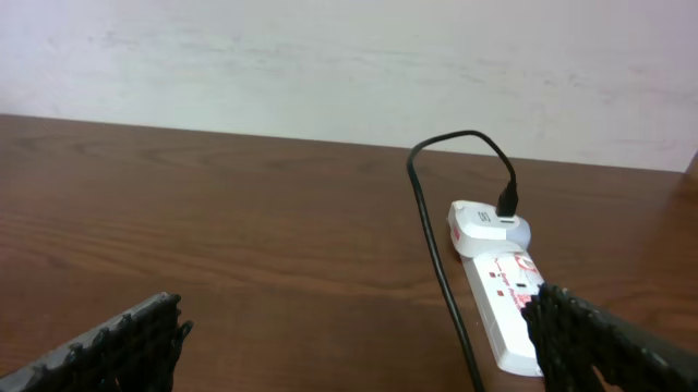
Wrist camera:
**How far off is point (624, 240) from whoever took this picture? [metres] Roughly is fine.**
0.42

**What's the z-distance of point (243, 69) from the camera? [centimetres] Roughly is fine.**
56

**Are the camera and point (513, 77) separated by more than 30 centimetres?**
yes

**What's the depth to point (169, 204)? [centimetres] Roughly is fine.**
43

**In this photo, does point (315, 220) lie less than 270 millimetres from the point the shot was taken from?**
no

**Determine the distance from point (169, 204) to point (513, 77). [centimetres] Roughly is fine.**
53

